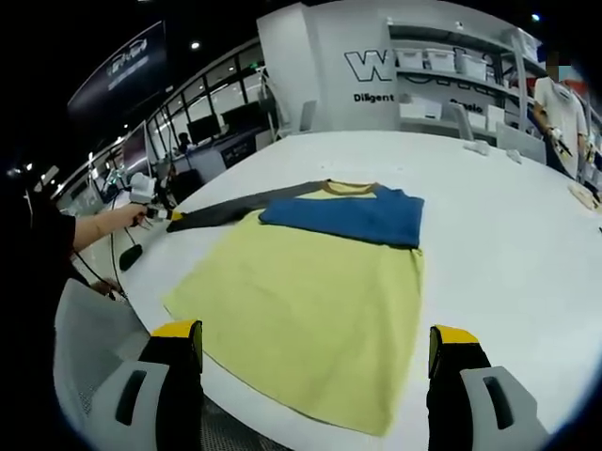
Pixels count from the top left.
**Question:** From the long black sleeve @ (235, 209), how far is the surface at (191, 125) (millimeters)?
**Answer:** 2622 millimeters

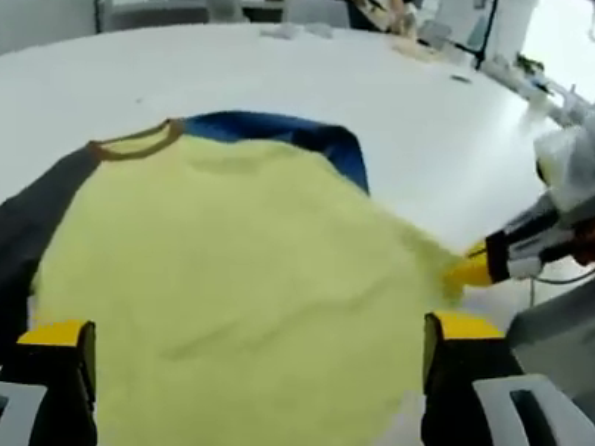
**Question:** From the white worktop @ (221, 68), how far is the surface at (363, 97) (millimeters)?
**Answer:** 320 millimeters

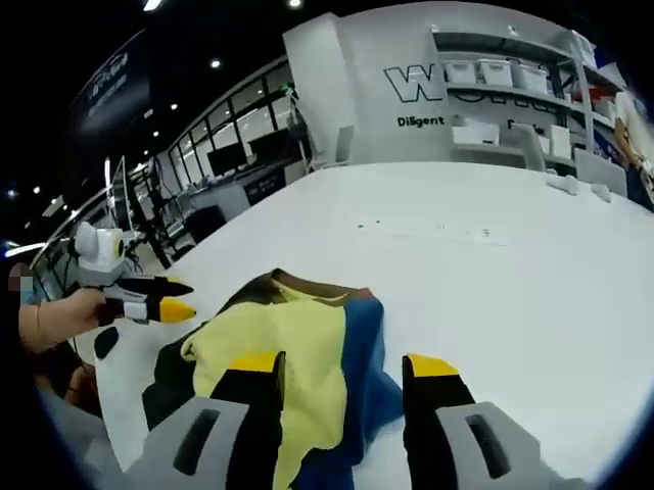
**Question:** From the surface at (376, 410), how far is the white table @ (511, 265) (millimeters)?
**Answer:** 252 millimeters

